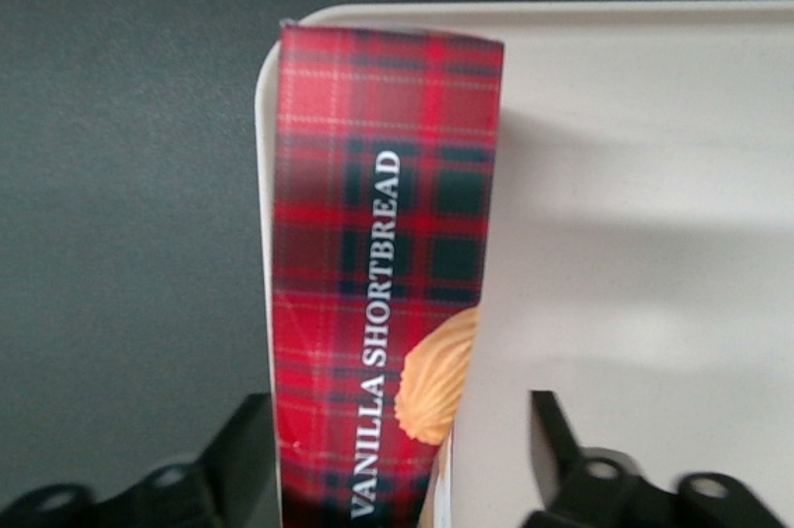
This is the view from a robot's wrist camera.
Is the red cookie box located at x=378, y=294 less than 2 in from where the fingers end? (yes/no)
No

